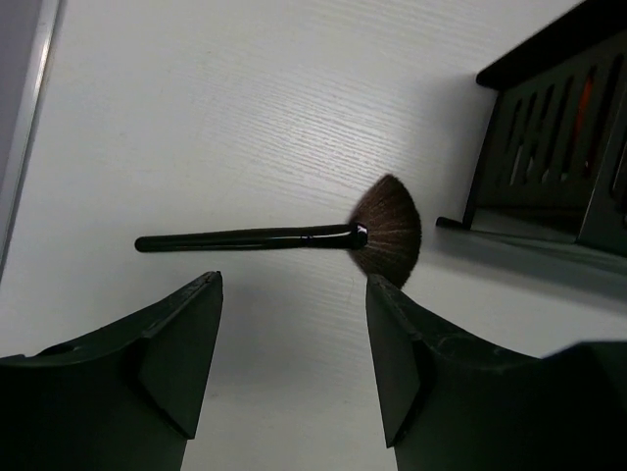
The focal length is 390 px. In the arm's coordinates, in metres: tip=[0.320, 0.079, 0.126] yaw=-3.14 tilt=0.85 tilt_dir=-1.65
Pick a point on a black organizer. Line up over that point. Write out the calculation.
Black organizer: at (550, 188)
Spot straight below the gripper: (284, 257)
Gap right in the picture ≈ 0.116 m
Gap up in the picture ≈ 0.038 m
Picture right, in the arm's axes = (cos(yaw), sin(yaw)) = (cos(-3.14), sin(-3.14)) = (-1.000, -0.002)
Picture up, in the arm's axes = (-sin(yaw), cos(yaw)) = (0.002, -1.000)
Move = gap right × picture right + gap up × picture up = 0.116 × (-1.000, -0.002) + 0.038 × (0.002, -1.000) = (-0.116, -0.038) m
Goal = tip + move = (0.320, 0.079) + (-0.116, -0.038) = (0.204, 0.041) m
Length of the move = √((-0.116)² + (-0.038)²) = 0.122 m
Lined up before moving (within 0.02 m)? 0.122 ≥ 0.02, so no
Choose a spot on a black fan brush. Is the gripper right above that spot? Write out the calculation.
Black fan brush: at (382, 235)
Spot straight below the gripper: (284, 257)
Gap right in the picture ≈ 0.065 m
Gap up in the picture ≈ 0.015 m
Picture right, in the arm's axes = (cos(yaw), sin(yaw)) = (cos(-3.14), sin(-3.14)) = (-1.000, -0.002)
Picture up, in the arm's axes = (-sin(yaw), cos(yaw)) = (0.002, -1.000)
Move = gap right × picture right + gap up × picture up = 0.065 × (-1.000, -0.002) + 0.015 × (0.002, -1.000) = (-0.065, -0.015) m
Goal = tip + move = (0.320, 0.079) + (-0.065, -0.015) = (0.255, 0.064) m
Length of the move = √((-0.065)² + (-0.015)²) = 0.067 m
Lined up (within 0.02 m)? 0.067 ≥ 0.02, so no
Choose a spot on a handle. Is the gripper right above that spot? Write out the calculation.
Handle: at (340, 235)
Spot straight below the gripper: (284, 257)
Gap right in the picture ≈ 0.036 m
Gap up in the picture ≈ 0.014 m
Picture right, in the arm's axes = (cos(yaw), sin(yaw)) = (cos(-3.14), sin(-3.14)) = (-1.000, -0.002)
Picture up, in the arm's axes = (-sin(yaw), cos(yaw)) = (0.002, -1.000)
Move = gap right × picture right + gap up × picture up = 0.036 × (-1.000, -0.002) + 0.014 × (0.002, -1.000) = (-0.036, -0.014) m
Goal = tip + move = (0.320, 0.079) + (-0.036, -0.014) = (0.284, 0.065) m
Length of the move = √((-0.036)² + (-0.014)²) = 0.039 m
Lined up (within 0.02 m)? 0.039 ≥ 0.02, so no
